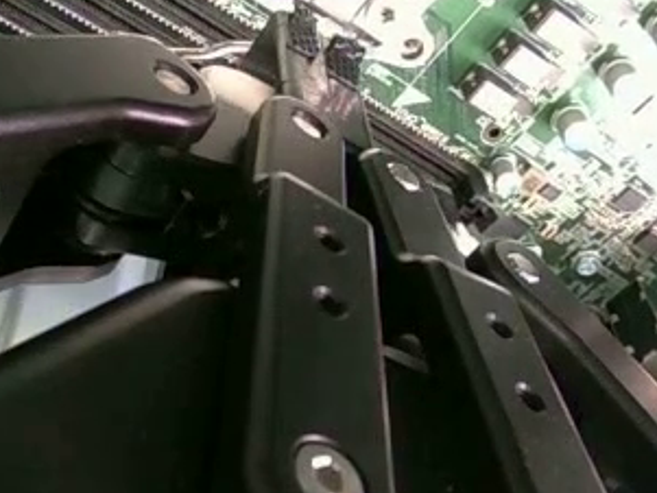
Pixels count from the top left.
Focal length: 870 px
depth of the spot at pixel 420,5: 19.0 centimeters
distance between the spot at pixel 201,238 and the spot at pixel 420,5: 9.5 centimeters
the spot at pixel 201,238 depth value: 11.9 centimeters
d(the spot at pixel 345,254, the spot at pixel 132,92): 3.5 centimeters
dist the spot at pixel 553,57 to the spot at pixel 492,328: 11.4 centimeters
